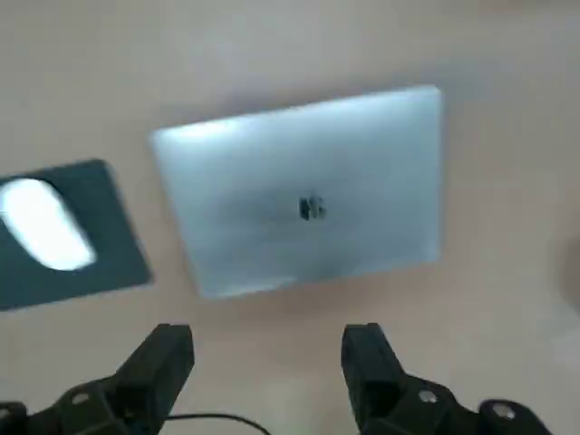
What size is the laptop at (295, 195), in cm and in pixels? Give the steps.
True span ≈ 31.0 cm
Endpoints: (174, 216), (441, 171)
Apparent span = √((441 - 174)² + (216 - 171)²) = 271 px
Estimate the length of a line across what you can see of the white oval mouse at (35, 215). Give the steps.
True span ≈ 11.5 cm
Endpoints: (13, 180), (71, 270)
Apparent span = √((71 - 13)² + (270 - 180)²) = 107 px
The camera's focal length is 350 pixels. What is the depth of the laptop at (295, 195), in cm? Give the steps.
Depth = focal length · true span / apparent span = 350 · 31.0 / 271 = 40.0 cm
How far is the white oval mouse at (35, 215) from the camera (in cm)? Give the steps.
Depth = focal length · true span / apparent span = 350 · 11.5 / 107 = 37.6 cm
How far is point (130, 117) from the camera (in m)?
0.367
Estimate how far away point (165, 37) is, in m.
0.341
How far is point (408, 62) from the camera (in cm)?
36.4
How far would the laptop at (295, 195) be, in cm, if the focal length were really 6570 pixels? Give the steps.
Depth = focal length · true span / apparent span = 6570 · 31.0 / 271 = 751.5 cm
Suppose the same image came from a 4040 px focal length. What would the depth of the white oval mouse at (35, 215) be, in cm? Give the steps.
Depth = focal length · true span / apparent span = 4040 · 11.5 / 107 = 434.2 cm
